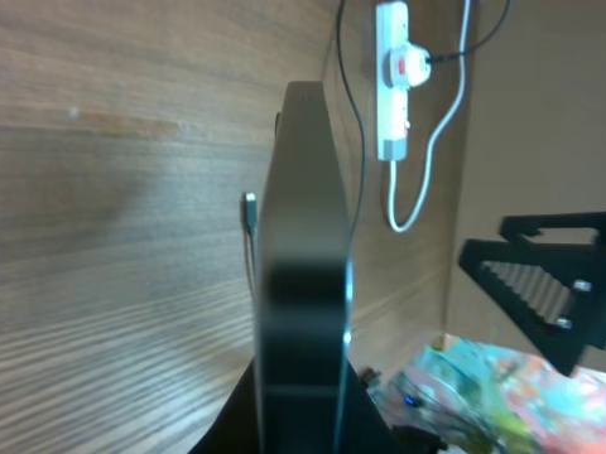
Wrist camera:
Input: I want to know how far pixel [328, 66] is from the camera.
Output: 46.6 cm
Input: Depth of pixel [249, 334] from the viewer?
Output: 41.9 cm
Input: What distance is pixel [527, 164] from the camera at?
Output: 85.1 cm
Input: What's the depth of pixel [169, 204] in this frame?
Output: 32.0 cm
